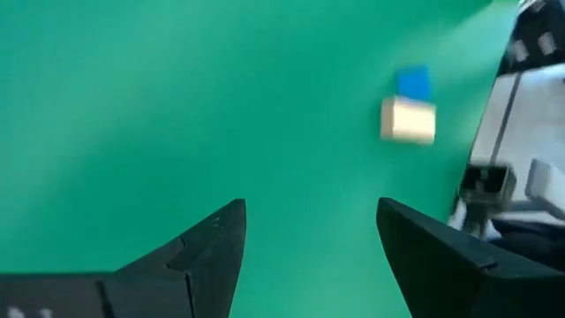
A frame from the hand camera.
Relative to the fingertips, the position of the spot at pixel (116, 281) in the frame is lower.
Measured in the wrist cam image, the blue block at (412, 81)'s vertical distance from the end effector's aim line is 3.4 centimeters up.
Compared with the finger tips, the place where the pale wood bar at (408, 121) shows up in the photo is higher.
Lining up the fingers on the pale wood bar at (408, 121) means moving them 10.3 centimeters right and 0.1 centimeters up.
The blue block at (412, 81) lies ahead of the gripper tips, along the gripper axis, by 19.1 centimeters.
